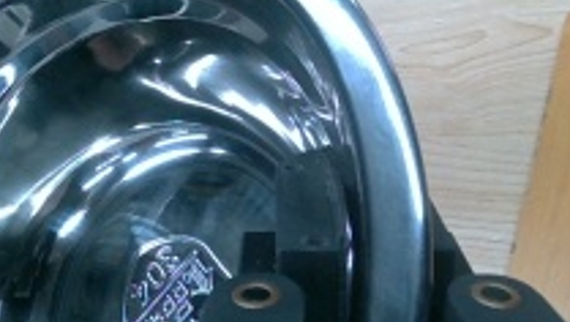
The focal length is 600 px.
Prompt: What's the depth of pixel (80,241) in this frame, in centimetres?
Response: Approx. 14.8 centimetres

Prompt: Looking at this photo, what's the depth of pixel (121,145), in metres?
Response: Approx. 0.150 metres

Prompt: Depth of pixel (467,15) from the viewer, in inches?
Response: Approx. 9.9 inches

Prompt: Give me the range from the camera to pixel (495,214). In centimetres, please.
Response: Approx. 19.3 centimetres

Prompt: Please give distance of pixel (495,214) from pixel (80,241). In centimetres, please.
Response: Approx. 12.8 centimetres

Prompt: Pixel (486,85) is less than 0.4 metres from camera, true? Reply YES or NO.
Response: YES

